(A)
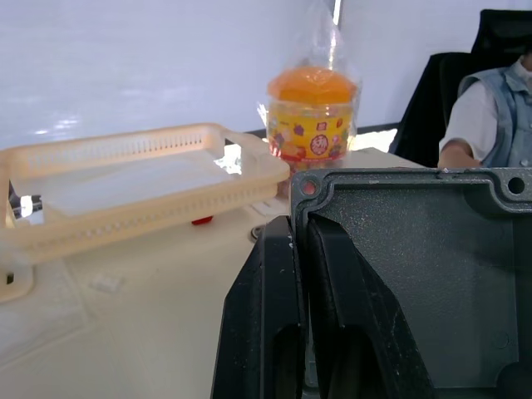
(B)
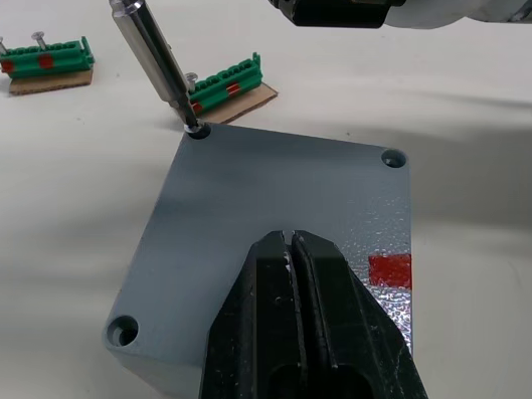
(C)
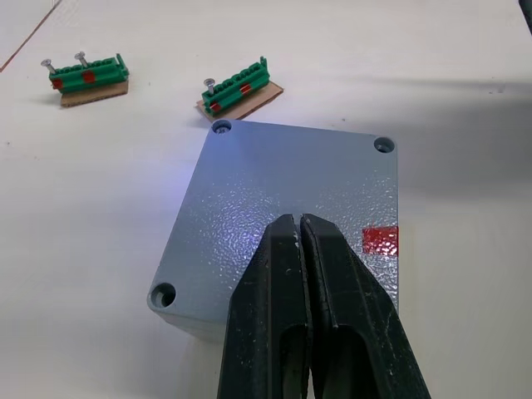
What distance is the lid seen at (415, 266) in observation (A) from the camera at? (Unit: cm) approx. 10.3 centimetres
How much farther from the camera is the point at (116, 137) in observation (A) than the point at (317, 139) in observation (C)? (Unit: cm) 39.1 centimetres
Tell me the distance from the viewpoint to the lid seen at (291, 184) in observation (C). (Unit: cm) approx. 11.4 centimetres
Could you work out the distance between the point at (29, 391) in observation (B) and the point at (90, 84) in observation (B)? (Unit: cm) approx. 16.3 centimetres
